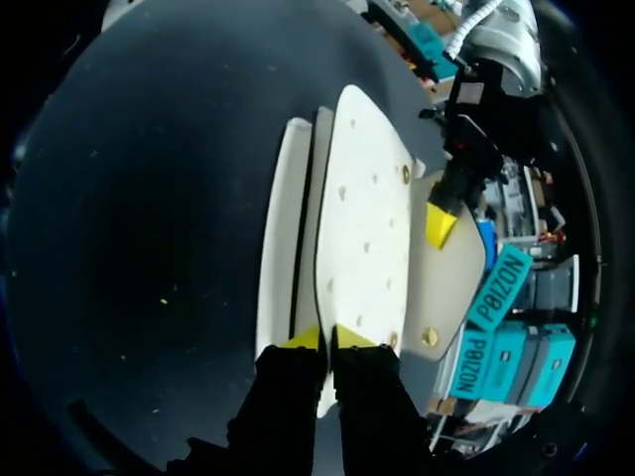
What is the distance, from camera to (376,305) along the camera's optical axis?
0.14m

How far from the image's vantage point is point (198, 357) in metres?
0.09

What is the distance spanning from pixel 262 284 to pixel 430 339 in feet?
0.51

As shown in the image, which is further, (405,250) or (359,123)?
(405,250)

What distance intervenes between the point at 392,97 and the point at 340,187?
0.30 metres

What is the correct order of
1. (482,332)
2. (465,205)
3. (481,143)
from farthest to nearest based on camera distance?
(482,332) → (465,205) → (481,143)

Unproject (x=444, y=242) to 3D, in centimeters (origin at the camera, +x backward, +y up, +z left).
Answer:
(-17.3, 0.4, -10.7)

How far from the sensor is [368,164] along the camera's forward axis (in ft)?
0.45

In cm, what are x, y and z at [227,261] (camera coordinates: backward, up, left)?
(-11.2, -0.9, 5.8)

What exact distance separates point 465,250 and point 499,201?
2.65 m

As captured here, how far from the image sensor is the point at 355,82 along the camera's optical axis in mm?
212

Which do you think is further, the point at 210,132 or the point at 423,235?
the point at 423,235

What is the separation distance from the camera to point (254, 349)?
4.70 inches

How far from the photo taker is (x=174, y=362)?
0.08 meters

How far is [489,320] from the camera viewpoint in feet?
2.04

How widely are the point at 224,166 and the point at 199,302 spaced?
0.08m

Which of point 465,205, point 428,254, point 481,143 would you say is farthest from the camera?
point 428,254

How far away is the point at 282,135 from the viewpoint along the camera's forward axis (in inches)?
5.50

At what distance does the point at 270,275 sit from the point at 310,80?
0.603 ft

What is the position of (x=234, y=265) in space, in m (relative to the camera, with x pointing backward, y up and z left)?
(-0.115, -0.011, 0.055)

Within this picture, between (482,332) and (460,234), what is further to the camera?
(482,332)

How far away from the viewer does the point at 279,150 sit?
5.45 inches

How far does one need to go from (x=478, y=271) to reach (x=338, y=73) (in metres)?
0.26
